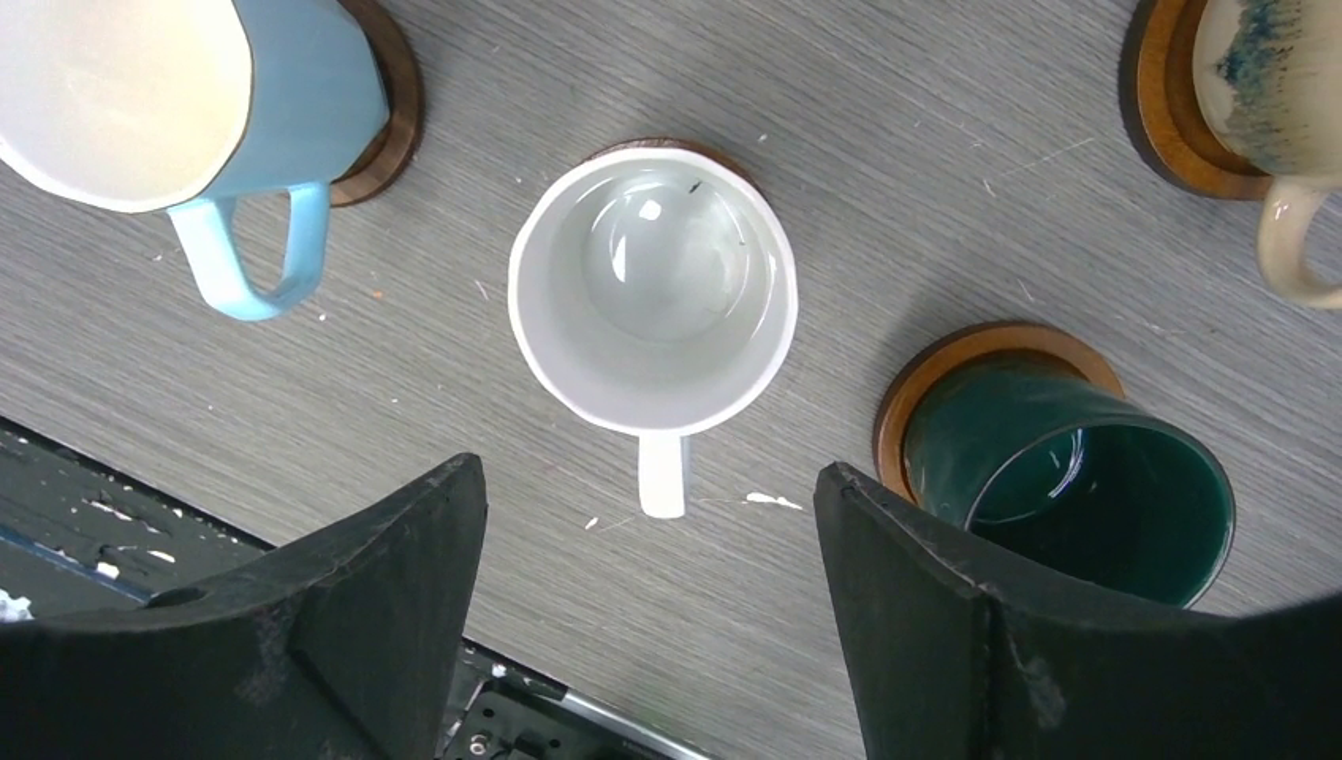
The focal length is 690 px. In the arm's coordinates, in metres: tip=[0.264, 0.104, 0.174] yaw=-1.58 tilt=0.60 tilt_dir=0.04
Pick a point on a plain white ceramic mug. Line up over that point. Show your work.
Plain white ceramic mug: at (649, 268)
Spot straight below the gripper: (667, 342)
Gap right in the image: about -0.008 m
Gap up in the image: about 0.028 m
Image right, in the arm's axes = (cos(yaw), sin(yaw)) = (cos(-1.58), sin(-1.58)) = (-0.009, -1.000)
Image up, in the arm's axes = (-sin(yaw), cos(yaw)) = (1.000, -0.009)
Move = gap right * image right + gap up * image up = -0.008 * (-0.009, -1.000) + 0.028 * (1.000, -0.009) = (0.028, 0.008) m
Goal = tip + move = (0.264, 0.104) + (0.028, 0.008) = (0.292, 0.112) m
Length of the move = sqrt(0.028^2 + 0.008^2) = 0.029 m
Lined up before moving (within 0.02 m)? 0.029 >= 0.02, so no
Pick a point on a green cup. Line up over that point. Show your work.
Green cup: at (1046, 466)
Spot straight below the gripper: (667, 342)
Gap right in the image: about 0.168 m
Gap up in the image: about -0.057 m
Image right, in the arm's axes = (cos(yaw), sin(yaw)) = (cos(-1.58), sin(-1.58)) = (-0.009, -1.000)
Image up, in the arm's axes = (-sin(yaw), cos(yaw)) = (1.000, -0.009)
Move = gap right * image right + gap up * image up = 0.168 * (-0.009, -1.000) + (-0.057) * (1.000, -0.009) = (-0.059, -0.167) m
Goal = tip + move = (0.264, 0.104) + (-0.059, -0.167) = (0.205, -0.063) m
Length of the move = sqrt((-0.059)^2 + (-0.167)^2) = 0.177 m
Lined up before moving (within 0.02 m)? 0.177 >= 0.02, so no
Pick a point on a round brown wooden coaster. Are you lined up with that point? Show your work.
Round brown wooden coaster: at (989, 339)
Spot straight below the gripper: (667, 342)
Gap right in the image: about 0.138 m
Gap up in the image: about -0.002 m
Image right, in the arm's axes = (cos(yaw), sin(yaw)) = (cos(-1.58), sin(-1.58)) = (-0.009, -1.000)
Image up, in the arm's axes = (-sin(yaw), cos(yaw)) = (1.000, -0.009)
Move = gap right * image right + gap up * image up = 0.138 * (-0.009, -1.000) + (-0.002) * (1.000, -0.009) = (-0.003, -0.138) m
Goal = tip + move = (0.264, 0.104) + (-0.003, -0.138) = (0.261, -0.034) m
Length of the move = sqrt((-0.003)^2 + (-0.138)^2) = 0.138 m
Lined up (within 0.02 m)? 0.138 >= 0.02, so no
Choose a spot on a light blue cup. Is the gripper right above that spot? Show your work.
Light blue cup: at (184, 111)
Spot straight below the gripper: (667, 342)
Gap right in the image: about -0.126 m
Gap up in the image: about 0.081 m
Image right, in the arm's axes = (cos(yaw), sin(yaw)) = (cos(-1.58), sin(-1.58)) = (-0.009, -1.000)
Image up, in the arm's axes = (-sin(yaw), cos(yaw)) = (1.000, -0.009)
Move = gap right * image right + gap up * image up = -0.126 * (-0.009, -1.000) + 0.081 * (1.000, -0.009) = (0.082, 0.125) m
Goal = tip + move = (0.264, 0.104) + (0.082, 0.125) = (0.346, 0.229) m
Length of the move = sqrt(0.082^2 + 0.125^2) = 0.149 m
Lined up (within 0.02 m)? 0.149 >= 0.02, so no
